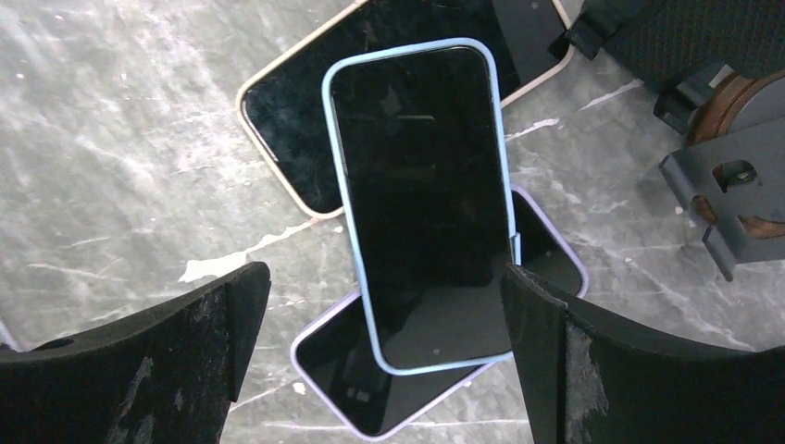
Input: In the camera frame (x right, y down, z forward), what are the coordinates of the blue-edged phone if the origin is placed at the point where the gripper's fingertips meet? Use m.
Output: (0.011, -0.074, 0.030)
